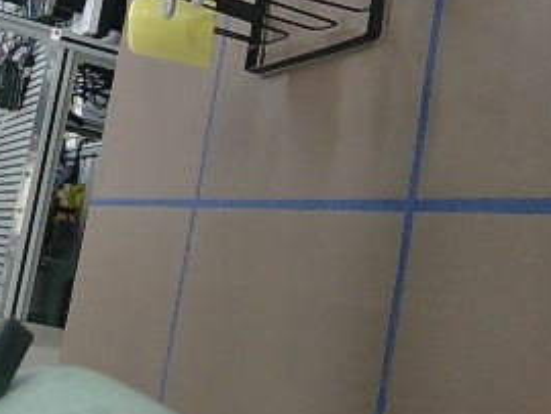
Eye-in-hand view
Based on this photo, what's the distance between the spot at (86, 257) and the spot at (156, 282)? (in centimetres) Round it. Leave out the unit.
28
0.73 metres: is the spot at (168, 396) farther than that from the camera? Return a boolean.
True
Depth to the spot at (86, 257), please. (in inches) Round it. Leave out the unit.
55
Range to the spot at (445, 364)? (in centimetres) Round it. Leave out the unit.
68
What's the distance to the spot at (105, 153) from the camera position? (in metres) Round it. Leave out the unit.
1.43
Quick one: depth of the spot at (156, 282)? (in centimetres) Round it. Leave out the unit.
116
